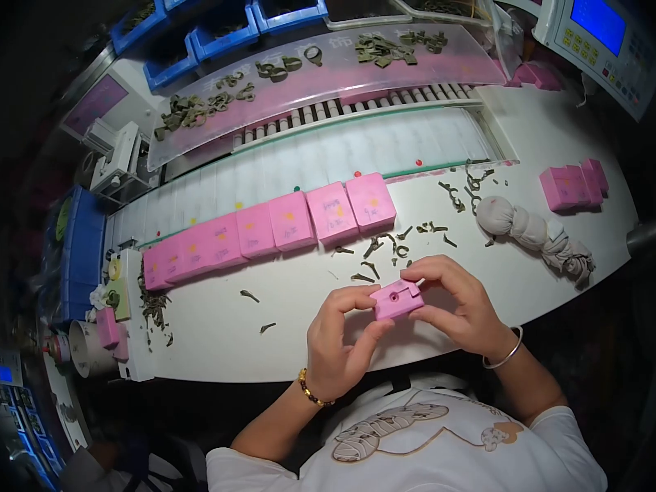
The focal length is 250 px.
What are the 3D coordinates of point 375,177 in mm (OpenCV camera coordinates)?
(65, -93, 330)

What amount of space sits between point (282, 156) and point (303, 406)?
36.5 centimetres

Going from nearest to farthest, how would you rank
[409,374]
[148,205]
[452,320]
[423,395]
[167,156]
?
[452,320] → [423,395] → [167,156] → [409,374] → [148,205]

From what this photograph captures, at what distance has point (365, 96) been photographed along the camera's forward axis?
394 millimetres

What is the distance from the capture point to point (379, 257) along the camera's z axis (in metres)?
0.34

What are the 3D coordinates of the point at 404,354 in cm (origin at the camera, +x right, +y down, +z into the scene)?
(10.3, 14.6, 30.3)

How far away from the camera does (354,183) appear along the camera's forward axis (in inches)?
13.02

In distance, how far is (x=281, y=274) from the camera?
356 mm

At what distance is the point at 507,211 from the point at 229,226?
39.8cm

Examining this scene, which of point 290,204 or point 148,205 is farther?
point 148,205

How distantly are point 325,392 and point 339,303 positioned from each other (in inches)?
4.19

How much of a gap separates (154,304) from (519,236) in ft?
2.02

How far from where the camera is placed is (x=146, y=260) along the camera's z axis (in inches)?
14.58

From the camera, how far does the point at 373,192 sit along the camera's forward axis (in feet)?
1.06

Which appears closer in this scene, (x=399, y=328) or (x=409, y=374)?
(x=399, y=328)

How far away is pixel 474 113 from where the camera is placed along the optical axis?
381mm

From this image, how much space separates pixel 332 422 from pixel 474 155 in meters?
0.52

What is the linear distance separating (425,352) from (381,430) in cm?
12.8

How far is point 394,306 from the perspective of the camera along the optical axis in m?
0.25

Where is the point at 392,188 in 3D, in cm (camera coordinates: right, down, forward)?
(9.5, -8.4, 35.6)

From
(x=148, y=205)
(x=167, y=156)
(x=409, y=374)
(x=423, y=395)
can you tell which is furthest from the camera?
(x=148, y=205)

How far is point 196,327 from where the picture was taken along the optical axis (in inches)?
14.15
